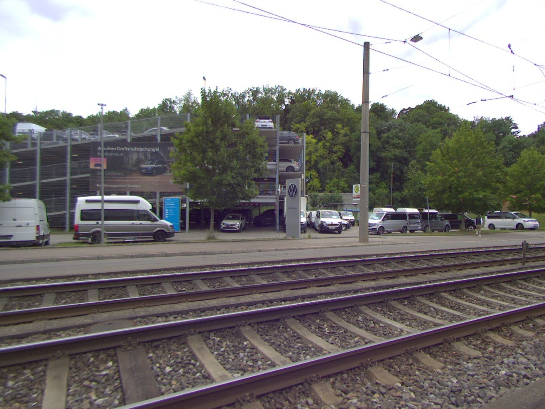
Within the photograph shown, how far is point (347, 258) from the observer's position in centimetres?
934

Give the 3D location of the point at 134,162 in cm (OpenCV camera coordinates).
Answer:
(-1158, -339, 2855)

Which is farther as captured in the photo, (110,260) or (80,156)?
(80,156)

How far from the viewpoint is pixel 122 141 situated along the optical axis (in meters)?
28.7

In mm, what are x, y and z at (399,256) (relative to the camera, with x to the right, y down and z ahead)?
(3911, 1549, 10236)

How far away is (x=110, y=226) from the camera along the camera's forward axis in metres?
21.0

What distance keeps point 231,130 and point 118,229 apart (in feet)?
30.6

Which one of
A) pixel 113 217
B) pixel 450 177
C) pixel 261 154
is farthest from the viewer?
pixel 450 177

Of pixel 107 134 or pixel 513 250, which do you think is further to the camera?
pixel 107 134

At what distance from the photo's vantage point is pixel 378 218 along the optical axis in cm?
2858

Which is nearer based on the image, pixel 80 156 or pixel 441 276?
pixel 441 276

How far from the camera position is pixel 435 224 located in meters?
32.4

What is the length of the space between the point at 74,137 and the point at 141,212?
12168mm

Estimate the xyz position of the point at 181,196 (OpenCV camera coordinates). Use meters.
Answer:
(-7.74, -0.69, 28.60)

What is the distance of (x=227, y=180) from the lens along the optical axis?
1720 cm

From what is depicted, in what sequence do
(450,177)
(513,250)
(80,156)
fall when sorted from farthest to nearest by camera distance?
(80,156)
(450,177)
(513,250)

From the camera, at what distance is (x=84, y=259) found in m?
10.5

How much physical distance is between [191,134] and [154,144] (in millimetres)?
12772

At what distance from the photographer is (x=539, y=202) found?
33.7 meters

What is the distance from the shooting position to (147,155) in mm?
28543

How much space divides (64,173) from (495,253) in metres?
30.8

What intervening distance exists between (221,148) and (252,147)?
7.89 ft

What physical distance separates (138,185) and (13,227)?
12.4m
